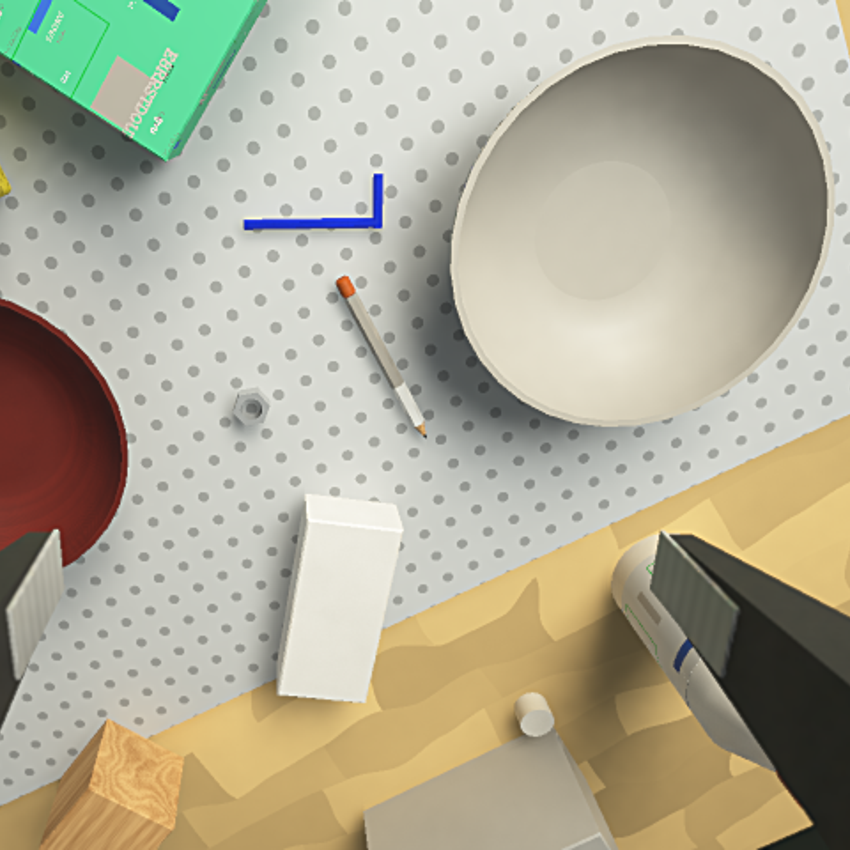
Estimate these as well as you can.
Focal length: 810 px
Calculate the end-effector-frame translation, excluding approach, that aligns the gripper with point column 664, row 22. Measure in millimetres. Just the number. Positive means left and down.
[-153, -98]
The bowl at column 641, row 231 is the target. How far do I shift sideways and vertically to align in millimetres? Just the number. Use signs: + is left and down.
[-155, -11]
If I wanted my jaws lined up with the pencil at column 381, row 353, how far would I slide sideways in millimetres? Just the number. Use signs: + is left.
-35
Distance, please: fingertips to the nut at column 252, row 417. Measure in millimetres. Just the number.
296
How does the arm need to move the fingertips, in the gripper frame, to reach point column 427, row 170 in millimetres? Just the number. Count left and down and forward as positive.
[-54, -37, +287]
